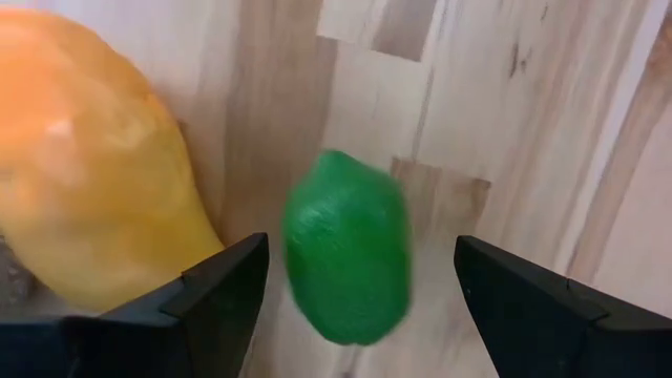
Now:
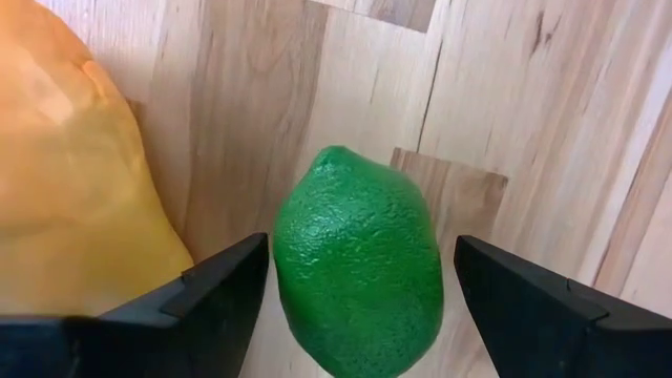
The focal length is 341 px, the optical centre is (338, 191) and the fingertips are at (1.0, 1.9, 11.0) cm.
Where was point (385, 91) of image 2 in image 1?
[386, 110]
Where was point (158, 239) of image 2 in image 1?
[200, 232]
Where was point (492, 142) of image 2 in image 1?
[477, 152]
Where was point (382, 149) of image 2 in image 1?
[383, 157]
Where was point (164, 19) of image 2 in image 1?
[204, 57]
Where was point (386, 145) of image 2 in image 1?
[387, 154]
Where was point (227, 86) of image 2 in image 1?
[255, 108]
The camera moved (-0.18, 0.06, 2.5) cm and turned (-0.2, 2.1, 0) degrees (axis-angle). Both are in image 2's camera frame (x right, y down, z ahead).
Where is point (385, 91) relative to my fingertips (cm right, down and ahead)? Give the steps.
Same point in image 1: (386, 110)
Lens distortion: small
Corrected for the turn = (386, 110) rotated by (0.2, -2.1, 0) degrees = (373, 109)
Shift in y = 109 - 91 = 18 px
Pixels from centre = 109 - 191 = -82 px
Depth = (focal length * move down - pixels from centre * move ahead) / shift = (341 * 0.06 - (-82) * 2.5) / 18 = (20.46 - (-205)) / 18 = 225.46 / 18 = 12.5 cm
Right of the camera = (x - centre x) * depth / focal length = (385 - 338) * 12.5 / 341 = 1.7 cm
Down from the camera = (y - centre y) * depth / focal length = (91 - 191) * 12.5 / 341 = -3.7 cm
From the fingertips = (right, down, depth) - fingertips = (1.7, -3.7, 12.5) - (1.0, 1.9, 11.0) = (0.7, -5.6, 1.5) cm
Is that point where the fingertips would close? no
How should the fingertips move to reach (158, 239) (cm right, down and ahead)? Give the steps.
Same point in image 1: (200, 232)
Lens distortion: small, but the shift is too small to rely on once the turn is undone
Depth ~ 10.1 cm
Right of the camera = (x - centre x) * depth / focal length = (158 - 338) * 10.1 / 341 = -5.3 cm
Down from the camera = (y - centre y) * depth / focal length = (239 - 191) * 10.1 / 341 = 1.4 cm
From the fingertips = (right, down, depth) - fingertips = (-5.3, 1.4, 10.1) - (1.0, 1.9, 11.0) = (-6.3, -0.5, -0.9) cm
Is that point where the fingertips would close? no
